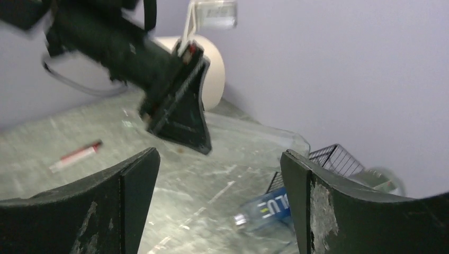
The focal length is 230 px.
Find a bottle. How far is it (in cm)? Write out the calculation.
Position in the image: (266, 210)
Edges: (256, 197), (267, 225)
Size in pixels = sqrt((267 - 256)**2 + (225 - 197)**2) = 30 px
True size ~ 5.9 cm
Depth = focal length * true size / size in pixels = 230 * 5.9 / 30 = 45.2 cm
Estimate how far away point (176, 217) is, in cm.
51.0
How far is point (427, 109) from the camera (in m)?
0.515
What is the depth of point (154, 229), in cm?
48.1
